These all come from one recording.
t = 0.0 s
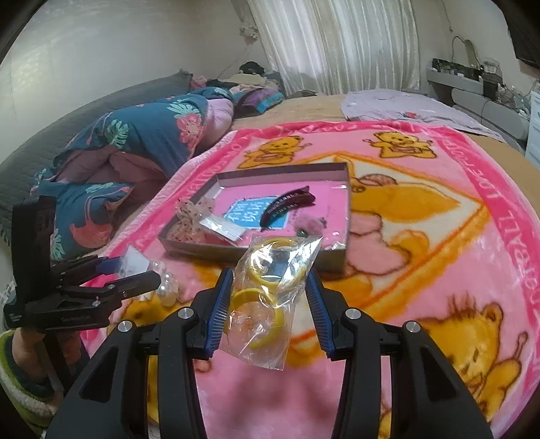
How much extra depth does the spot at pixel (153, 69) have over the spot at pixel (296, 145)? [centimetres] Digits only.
85.7
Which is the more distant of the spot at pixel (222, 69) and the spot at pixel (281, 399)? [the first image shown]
spot at pixel (222, 69)
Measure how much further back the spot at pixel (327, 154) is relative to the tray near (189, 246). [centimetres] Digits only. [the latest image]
20.9
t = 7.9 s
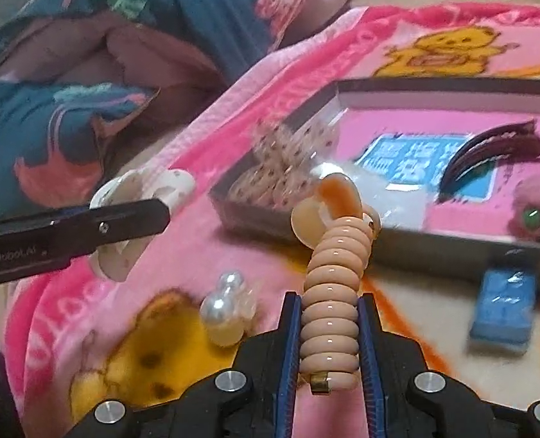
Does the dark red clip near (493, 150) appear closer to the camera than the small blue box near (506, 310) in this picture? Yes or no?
no
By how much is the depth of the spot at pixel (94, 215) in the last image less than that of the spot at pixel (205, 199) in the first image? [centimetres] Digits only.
19.3
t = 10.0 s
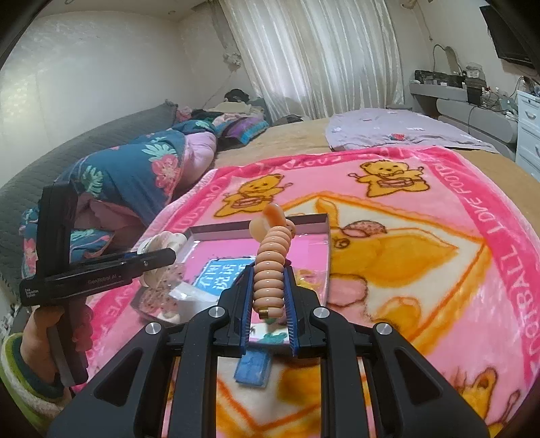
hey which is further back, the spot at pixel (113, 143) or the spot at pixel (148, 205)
spot at pixel (113, 143)
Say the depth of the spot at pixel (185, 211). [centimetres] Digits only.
61.2
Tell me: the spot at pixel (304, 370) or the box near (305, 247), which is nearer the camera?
spot at pixel (304, 370)
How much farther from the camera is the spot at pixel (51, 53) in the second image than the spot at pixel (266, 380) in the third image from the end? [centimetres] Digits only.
45.1
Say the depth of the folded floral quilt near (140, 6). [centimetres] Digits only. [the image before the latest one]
50.7
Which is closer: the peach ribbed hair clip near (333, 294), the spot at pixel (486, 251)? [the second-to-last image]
peach ribbed hair clip near (333, 294)
